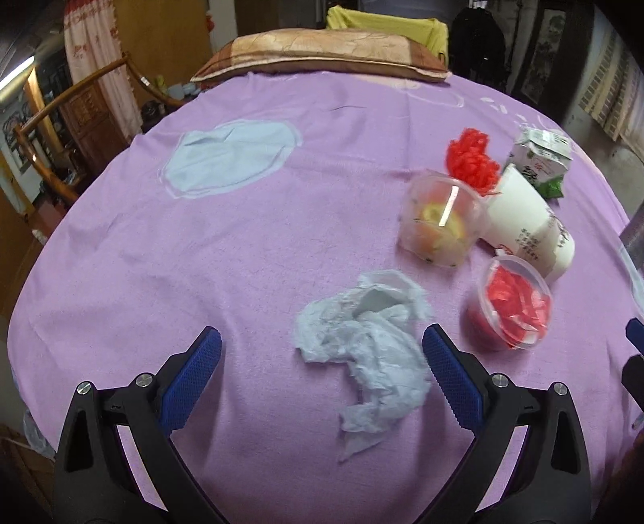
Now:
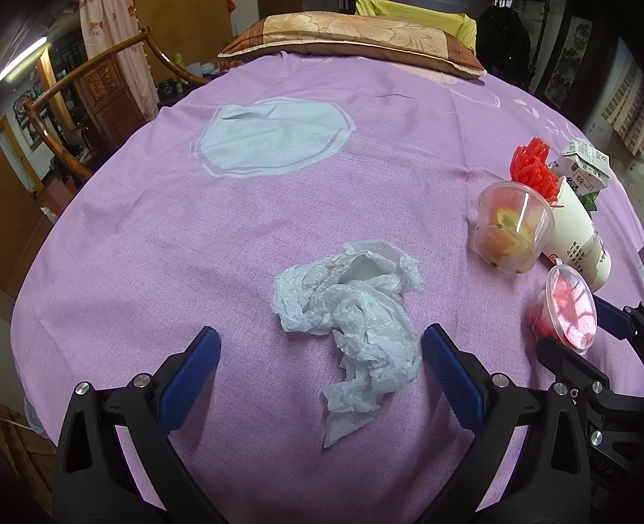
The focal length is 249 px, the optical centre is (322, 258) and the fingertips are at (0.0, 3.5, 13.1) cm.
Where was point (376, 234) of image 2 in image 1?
[303, 239]
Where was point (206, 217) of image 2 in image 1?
[165, 234]
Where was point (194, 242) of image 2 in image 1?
[154, 256]
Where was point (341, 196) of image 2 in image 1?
[276, 208]
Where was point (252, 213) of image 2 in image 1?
[200, 228]
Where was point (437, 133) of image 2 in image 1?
[384, 138]
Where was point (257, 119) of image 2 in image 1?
[214, 143]
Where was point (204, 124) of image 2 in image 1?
[170, 151]
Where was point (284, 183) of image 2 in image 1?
[229, 200]
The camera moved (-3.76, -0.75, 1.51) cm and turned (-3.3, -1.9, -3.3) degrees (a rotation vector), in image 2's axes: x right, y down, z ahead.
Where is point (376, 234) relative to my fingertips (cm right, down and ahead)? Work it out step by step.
Match in image 1: (303, 239)
Lens distortion: small
Corrected for the turn = (303, 239) rotated by (3.3, 1.9, 3.3) degrees = (313, 224)
Shift in x = 313 - 376 = -63 px
Pixels from centre = 313 - 322 = -9 px
Depth = (focal length * move right - pixels from centre * move ahead) / shift = (249 * (-3.76) - (-9) * 1.51) / (-63) = (-936.24 - (-13.59)) / (-63) = -922.65 / (-63) = 14.6 cm
Right of the camera = (x - centre x) * depth / focal length = (376 - 322) * 14.6 / 249 = 3.2 cm
Down from the camera = (y - centre y) * depth / focal length = (234 - 258) * 14.6 / 249 = -1.4 cm
Offset = (right, down, depth) - fingertips = (3.2, -1.4, 14.6) - (0.0, 3.5, 13.1) = (3.2, -4.9, 1.5) cm
Between the fingers? no
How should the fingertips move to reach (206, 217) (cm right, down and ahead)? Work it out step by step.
Match in image 1: (165, 234)
Lens distortion: too large to triangulate
Depth by eye ≈ 15.0 cm
Right of the camera ≈ -7.7 cm
Down from the camera ≈ -2.7 cm
Offset = (right, down, depth) - fingertips = (-7.7, -2.7, 15.0) - (0.0, 3.5, 13.1) = (-7.7, -6.2, 1.9) cm
Between the fingers? no
